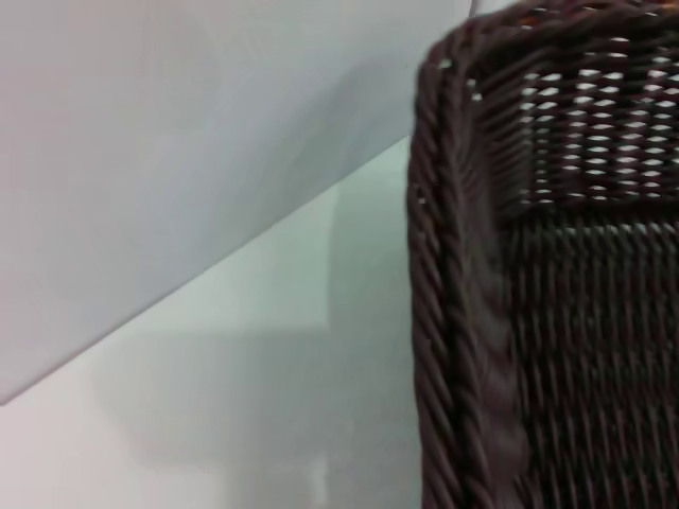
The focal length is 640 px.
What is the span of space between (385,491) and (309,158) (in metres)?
0.195

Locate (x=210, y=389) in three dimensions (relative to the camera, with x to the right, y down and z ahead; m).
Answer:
(-0.069, 0.075, 0.366)

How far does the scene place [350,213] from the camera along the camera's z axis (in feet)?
1.393

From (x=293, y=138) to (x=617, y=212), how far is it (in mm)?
205

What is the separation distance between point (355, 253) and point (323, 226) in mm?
29

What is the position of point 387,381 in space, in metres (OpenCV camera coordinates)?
(0.032, 0.071, 0.370)

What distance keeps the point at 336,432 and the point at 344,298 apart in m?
0.082

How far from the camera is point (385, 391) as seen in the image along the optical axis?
1.202 feet

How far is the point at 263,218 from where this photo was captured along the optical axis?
0.409 meters

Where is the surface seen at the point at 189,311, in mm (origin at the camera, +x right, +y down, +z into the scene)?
(-86, 33, 390)

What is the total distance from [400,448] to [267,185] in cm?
16.8

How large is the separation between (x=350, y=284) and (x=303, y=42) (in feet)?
0.492

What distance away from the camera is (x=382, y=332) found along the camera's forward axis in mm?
385

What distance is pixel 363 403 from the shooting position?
363mm

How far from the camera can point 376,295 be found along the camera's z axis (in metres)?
0.397

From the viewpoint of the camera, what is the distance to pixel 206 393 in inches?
14.37

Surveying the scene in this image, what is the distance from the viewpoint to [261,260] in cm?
40.6

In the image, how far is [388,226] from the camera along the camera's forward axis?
16.58 inches
